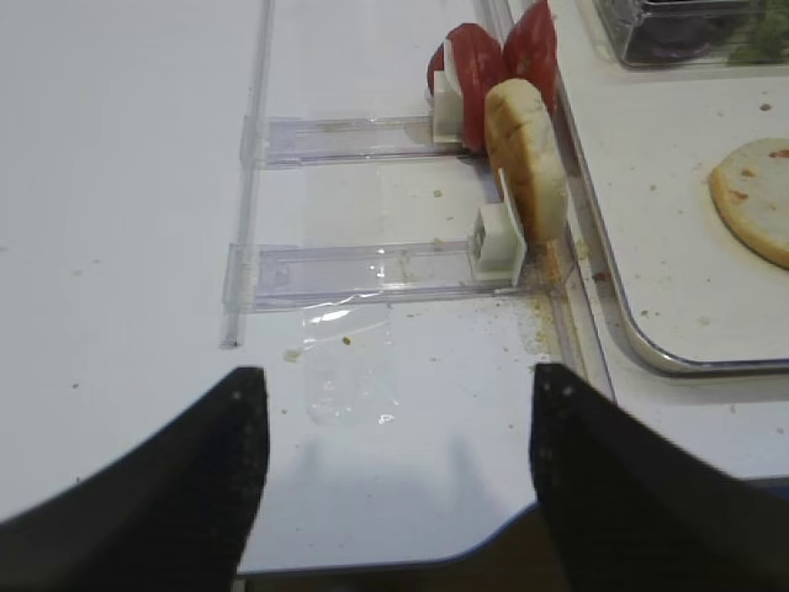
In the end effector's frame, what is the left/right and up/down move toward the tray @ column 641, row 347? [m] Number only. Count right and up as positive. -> 0.119, -0.072
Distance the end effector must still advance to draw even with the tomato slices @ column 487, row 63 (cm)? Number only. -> 25.3
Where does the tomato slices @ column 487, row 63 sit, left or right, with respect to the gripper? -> right
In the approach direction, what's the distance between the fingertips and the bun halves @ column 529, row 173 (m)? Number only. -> 0.163
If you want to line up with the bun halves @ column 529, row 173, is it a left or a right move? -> right
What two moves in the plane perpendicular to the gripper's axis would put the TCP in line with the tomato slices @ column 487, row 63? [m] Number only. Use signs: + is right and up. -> 0.053, 0.052
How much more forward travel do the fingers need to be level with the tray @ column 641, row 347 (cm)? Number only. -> 15.4
